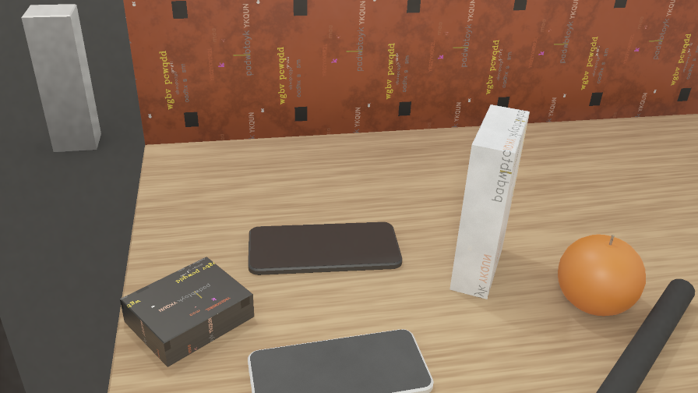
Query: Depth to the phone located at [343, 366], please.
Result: 55.6 centimeters
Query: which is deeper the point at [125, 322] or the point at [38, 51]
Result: the point at [38, 51]
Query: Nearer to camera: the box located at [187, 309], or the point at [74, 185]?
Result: the box located at [187, 309]
